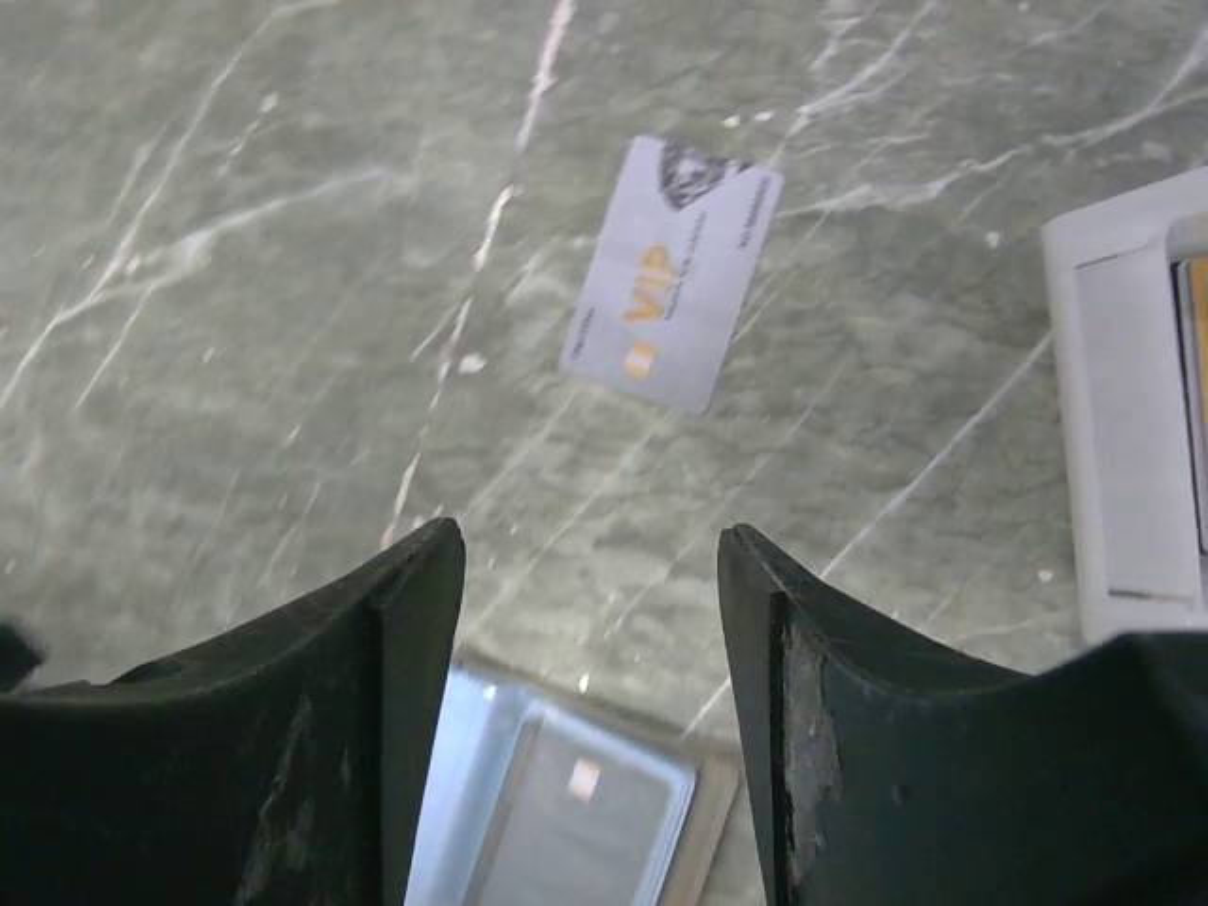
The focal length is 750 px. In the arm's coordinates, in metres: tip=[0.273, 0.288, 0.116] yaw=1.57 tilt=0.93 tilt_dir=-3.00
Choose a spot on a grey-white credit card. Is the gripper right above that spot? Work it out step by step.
Grey-white credit card: at (689, 212)
Spot straight below the gripper: (668, 507)
Error right in the picture ~ 0.008 m
Error up in the picture ~ 0.101 m
Picture right, in the arm's axes = (cos(yaw), sin(yaw)) = (cos(1.57), sin(1.57)) = (0.001, 1.000)
Picture up, in the arm's axes = (-sin(yaw), cos(yaw)) = (-1.000, 0.001)
Move = error right * picture right + error up * picture up = 0.008 * (0.001, 1.000) + 0.101 * (-1.000, 0.001) = (-0.101, 0.008) m
New position = tip + move = (0.273, 0.288) + (-0.101, 0.008) = (0.172, 0.296) m
Distance to move = sqrt((-0.101)**2 + 0.008**2) = 0.101 m
Lined up (within 0.02 m)? 0.101 >= 0.02, so no
